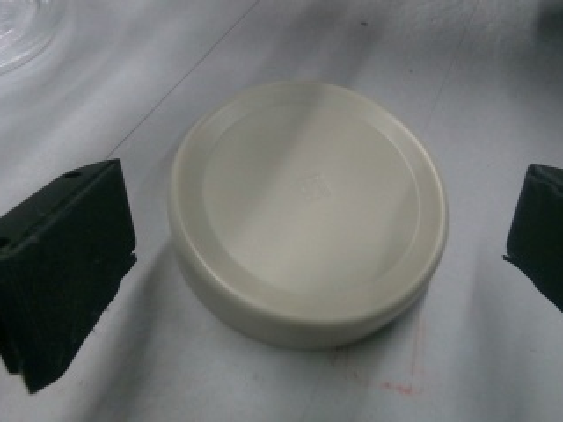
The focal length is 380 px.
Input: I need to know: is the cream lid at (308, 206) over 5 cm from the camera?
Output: yes
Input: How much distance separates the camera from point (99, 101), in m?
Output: It's about 0.140 m away.
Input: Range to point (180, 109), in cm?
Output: That's 14.2 cm.
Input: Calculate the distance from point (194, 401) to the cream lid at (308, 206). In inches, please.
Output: Around 2.3 in, point to point.
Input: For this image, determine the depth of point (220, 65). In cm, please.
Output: Looks like 15.5 cm.
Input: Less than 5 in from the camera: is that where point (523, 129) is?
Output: no
